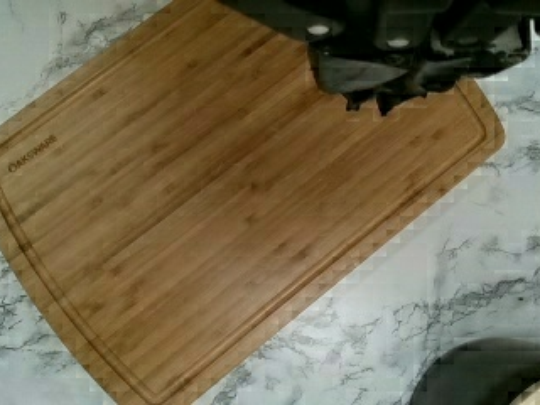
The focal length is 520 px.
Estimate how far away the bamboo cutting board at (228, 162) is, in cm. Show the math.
True size ~ 29.4 cm
Opposite edges: (123, 36), (329, 285)
Size in pixels = sqrt((329 - 123)**2 + (285 - 36)**2) = 323 px
Depth = focal length * true size / size in pixels = 520 * 29.4 / 323 = 47.3 cm
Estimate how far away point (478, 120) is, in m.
0.46
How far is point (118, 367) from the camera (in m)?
0.43
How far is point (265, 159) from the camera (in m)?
0.46
